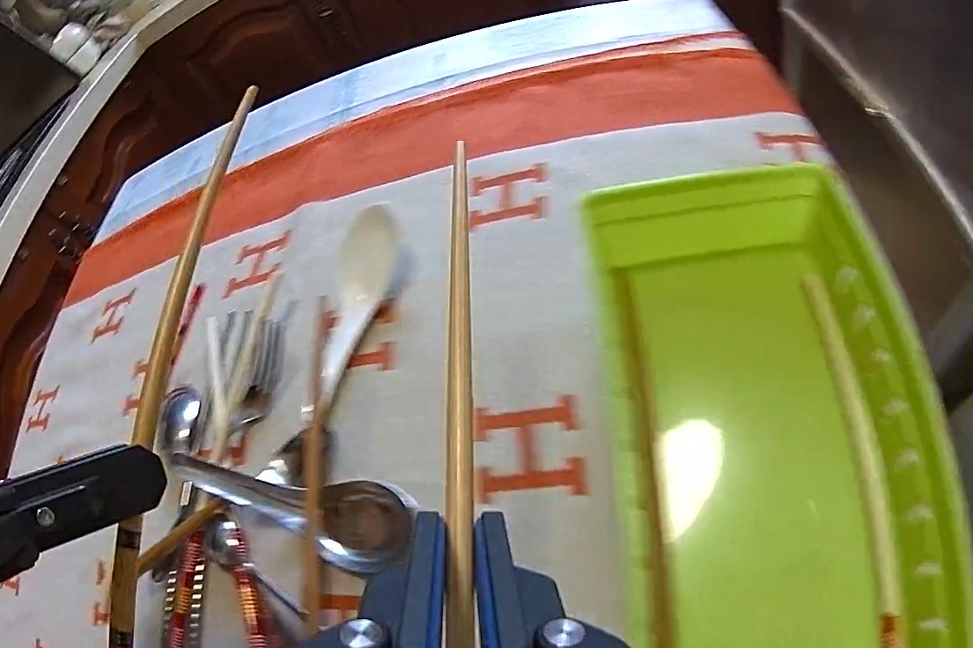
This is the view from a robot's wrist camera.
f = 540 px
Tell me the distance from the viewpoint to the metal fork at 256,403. Roughly 28.7 cm.
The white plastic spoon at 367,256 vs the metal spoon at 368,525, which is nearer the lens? The metal spoon.
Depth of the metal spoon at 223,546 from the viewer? Roughly 24.5 cm.
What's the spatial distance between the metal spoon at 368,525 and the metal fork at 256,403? Roughly 10.5 cm.
